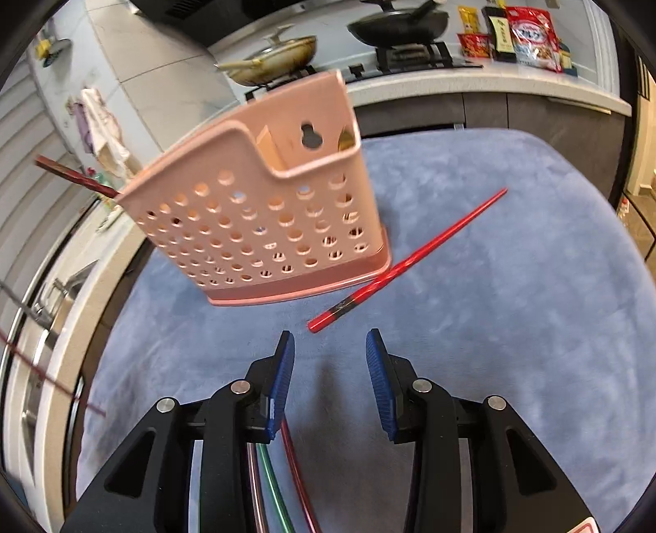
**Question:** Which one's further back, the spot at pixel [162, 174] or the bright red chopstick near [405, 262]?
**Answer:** The bright red chopstick near [405, 262]

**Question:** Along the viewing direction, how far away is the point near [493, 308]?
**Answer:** 14.8 centimetres

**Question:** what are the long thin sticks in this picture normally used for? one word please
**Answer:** eating

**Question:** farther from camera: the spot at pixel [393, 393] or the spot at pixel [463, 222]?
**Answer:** The spot at pixel [463, 222]

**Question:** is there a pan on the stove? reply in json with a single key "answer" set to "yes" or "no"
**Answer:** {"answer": "yes"}

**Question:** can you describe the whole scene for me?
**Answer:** a black gripper reaches over a round table with a blue-grey cloth-like surface in a kitchen. a pink basket with holes in it sits on the table, with a red stick beside it and more coloured sticks near the gripper. behind it there's a pale counter with a stove, pans and some food packets, and a sink off to the left.

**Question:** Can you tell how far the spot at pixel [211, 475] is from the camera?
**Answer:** 3.9 centimetres

